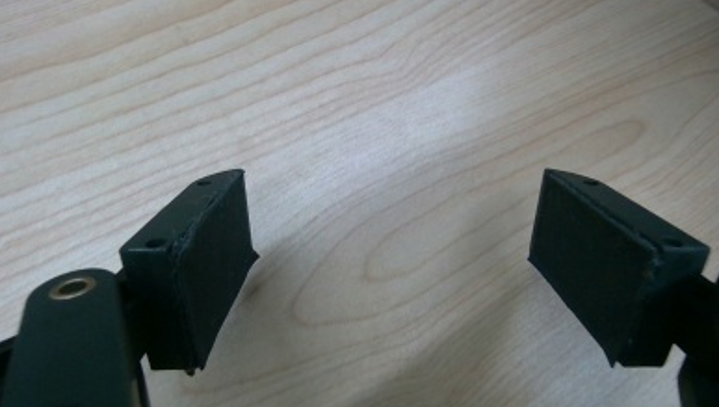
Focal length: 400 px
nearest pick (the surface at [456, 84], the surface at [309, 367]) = The surface at [309, 367].
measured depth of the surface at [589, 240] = 80 mm.
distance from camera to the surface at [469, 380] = 98 mm.
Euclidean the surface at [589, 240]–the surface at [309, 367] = 71 mm.
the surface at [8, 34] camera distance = 142 mm.
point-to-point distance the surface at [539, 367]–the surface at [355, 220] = 61 mm.
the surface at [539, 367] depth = 99 mm.
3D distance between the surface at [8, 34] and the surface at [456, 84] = 155 mm.
